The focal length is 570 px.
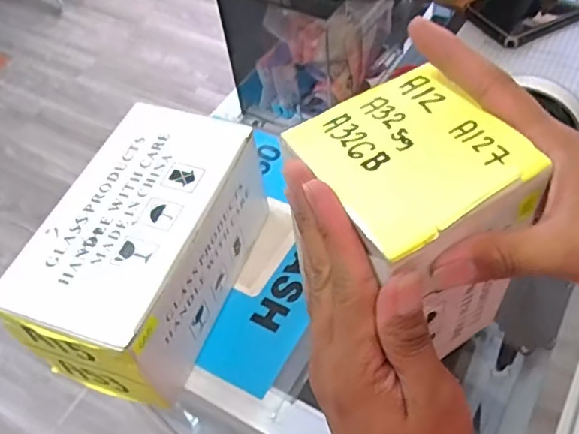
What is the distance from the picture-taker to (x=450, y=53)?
27.2cm

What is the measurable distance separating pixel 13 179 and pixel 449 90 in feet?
6.416

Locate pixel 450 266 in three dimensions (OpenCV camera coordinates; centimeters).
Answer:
(7.4, 2.3, 25.8)

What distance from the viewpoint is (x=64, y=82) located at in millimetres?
2144

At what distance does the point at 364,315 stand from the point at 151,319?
0.130 metres

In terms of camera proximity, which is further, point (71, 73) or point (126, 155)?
point (71, 73)

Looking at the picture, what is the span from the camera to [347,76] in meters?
0.479

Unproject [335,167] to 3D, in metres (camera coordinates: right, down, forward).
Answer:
(0.022, -0.023, 0.266)

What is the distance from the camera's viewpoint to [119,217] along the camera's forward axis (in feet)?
1.165

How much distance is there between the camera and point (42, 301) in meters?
0.325

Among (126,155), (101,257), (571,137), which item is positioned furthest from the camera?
(126,155)

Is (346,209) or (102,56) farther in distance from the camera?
(102,56)

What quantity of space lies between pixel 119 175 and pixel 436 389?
23.9 cm

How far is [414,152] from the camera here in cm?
26.8

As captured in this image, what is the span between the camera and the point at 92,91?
2.135 metres

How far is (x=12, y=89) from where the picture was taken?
2.108 m

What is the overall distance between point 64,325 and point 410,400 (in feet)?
0.616

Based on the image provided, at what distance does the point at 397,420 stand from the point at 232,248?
0.195m

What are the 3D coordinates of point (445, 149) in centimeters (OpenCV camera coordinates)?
(7.5, -3.2, 26.7)

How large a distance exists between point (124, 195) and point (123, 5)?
2.176 metres

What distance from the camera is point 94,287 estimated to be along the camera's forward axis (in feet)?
1.076

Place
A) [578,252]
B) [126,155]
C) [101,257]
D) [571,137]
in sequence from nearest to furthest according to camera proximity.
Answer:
1. [578,252]
2. [571,137]
3. [101,257]
4. [126,155]

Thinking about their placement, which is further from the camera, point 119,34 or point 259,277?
point 119,34
